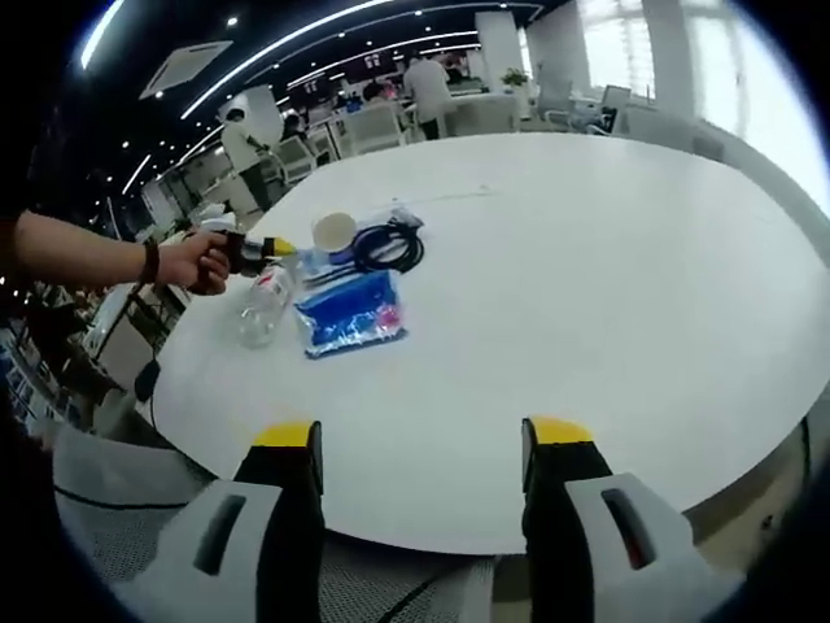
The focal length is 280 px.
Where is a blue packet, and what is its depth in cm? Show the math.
Pixel: (355, 314)
Opposite edges: (342, 284), (357, 348)
Span in pixels = √((357 - 342)² + (348 - 284)²) = 66 px
Real span ≈ 8.1 cm
Depth = focal length · real span / span in pixels = 280 · 8.1 / 66 = 34.4 cm
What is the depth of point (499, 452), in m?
0.201
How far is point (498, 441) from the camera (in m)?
0.208
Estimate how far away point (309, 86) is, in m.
2.509
